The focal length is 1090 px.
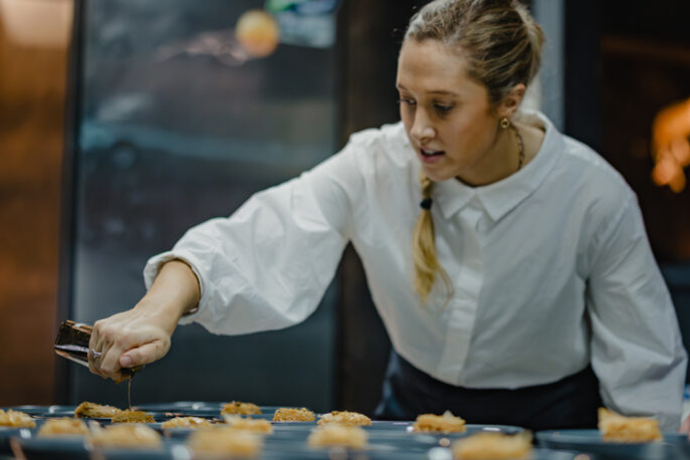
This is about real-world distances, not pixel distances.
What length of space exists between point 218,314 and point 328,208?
336mm

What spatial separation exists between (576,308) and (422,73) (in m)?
0.49

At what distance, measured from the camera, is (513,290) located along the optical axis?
6.16 ft

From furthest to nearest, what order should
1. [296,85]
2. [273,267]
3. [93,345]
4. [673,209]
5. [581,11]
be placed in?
[673,209] → [296,85] → [581,11] → [273,267] → [93,345]

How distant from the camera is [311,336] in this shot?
3.48 meters

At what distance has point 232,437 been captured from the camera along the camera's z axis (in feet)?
2.92

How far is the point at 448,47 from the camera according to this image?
5.86 ft

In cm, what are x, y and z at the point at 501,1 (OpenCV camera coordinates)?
(27, -40, 189)

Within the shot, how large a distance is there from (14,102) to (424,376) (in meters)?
2.05

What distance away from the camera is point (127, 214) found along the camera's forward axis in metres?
3.19

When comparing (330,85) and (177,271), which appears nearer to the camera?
(177,271)

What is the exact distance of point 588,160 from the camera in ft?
6.22

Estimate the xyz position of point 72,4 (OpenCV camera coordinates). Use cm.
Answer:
(-77, -64, 313)

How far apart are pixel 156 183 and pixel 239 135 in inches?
12.1

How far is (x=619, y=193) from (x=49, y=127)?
196 centimetres

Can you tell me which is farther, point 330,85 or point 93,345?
point 330,85

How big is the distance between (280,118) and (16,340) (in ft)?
3.44

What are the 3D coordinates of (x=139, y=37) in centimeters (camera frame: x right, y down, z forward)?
(-60, -56, 319)

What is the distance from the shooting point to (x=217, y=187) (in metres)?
3.33

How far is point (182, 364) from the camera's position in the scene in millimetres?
3261

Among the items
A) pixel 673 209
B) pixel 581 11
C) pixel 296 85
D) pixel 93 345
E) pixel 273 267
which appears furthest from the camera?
pixel 673 209

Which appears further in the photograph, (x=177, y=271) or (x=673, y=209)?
(x=673, y=209)

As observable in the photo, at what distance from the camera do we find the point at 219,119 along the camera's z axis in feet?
10.9
